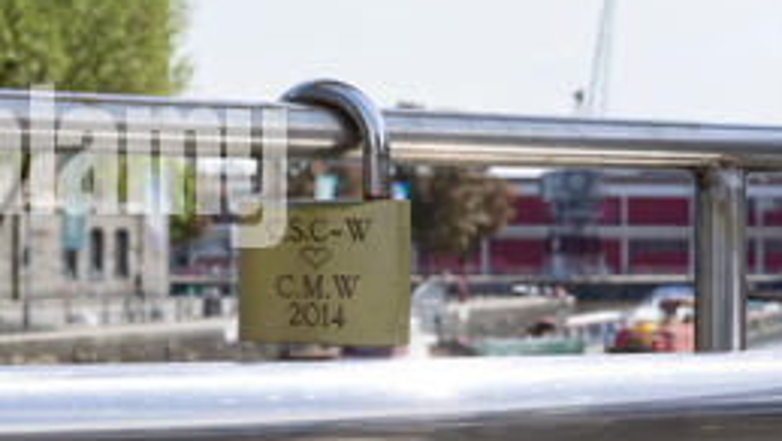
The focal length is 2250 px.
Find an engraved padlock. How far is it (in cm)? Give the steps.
Location: (333, 252)
Edges: (315, 342), (366, 98)
Size in pixels = √((366 − 315)² + (342 − 98)²) = 249 px
Real size ≈ 7.8 cm
Depth = focal length × real size ÷ size in pixels = 2250 × 7.8 ÷ 249 = 70.5 cm
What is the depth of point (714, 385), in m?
0.500
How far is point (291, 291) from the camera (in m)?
0.712
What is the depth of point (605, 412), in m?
0.495
